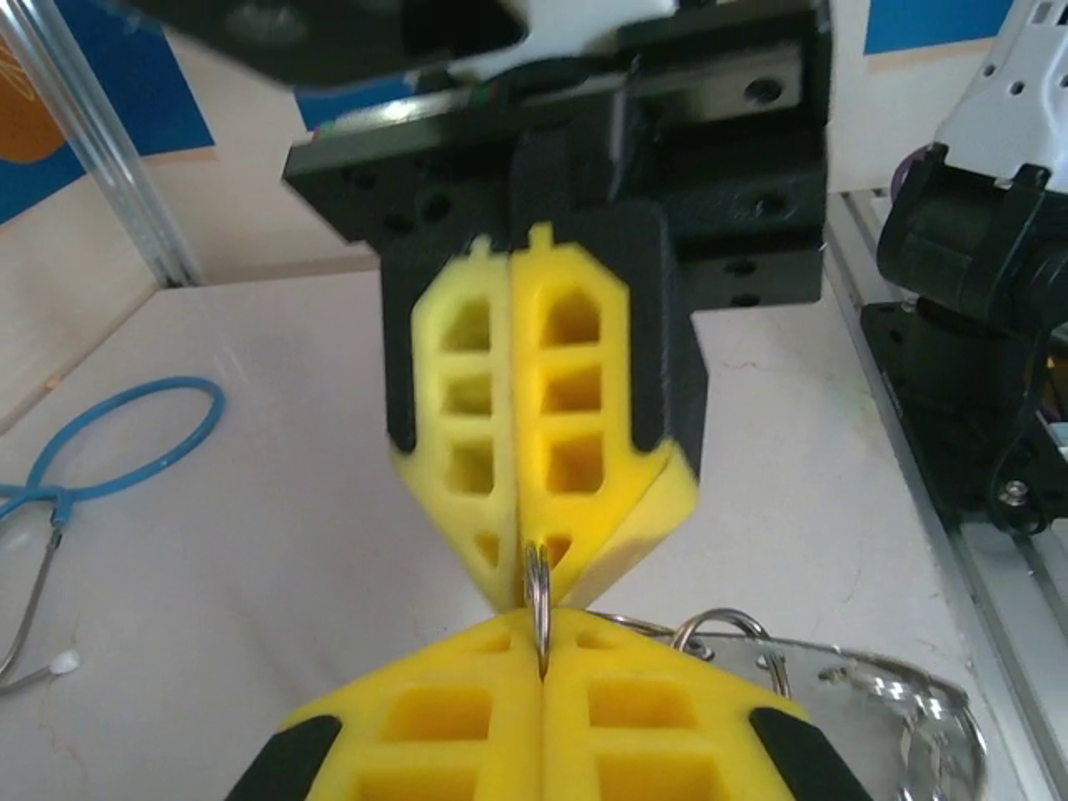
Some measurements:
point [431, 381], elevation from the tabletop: 237 millimeters
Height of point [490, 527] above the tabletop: 219 millimeters
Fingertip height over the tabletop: 217 millimeters
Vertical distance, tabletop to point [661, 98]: 267 millimeters
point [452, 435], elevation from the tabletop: 230 millimeters
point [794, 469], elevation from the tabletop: 0 millimeters
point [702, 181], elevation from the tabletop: 251 millimeters
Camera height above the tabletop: 302 millimeters
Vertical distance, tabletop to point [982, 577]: 0 millimeters
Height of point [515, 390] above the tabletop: 238 millimeters
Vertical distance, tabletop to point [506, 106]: 270 millimeters
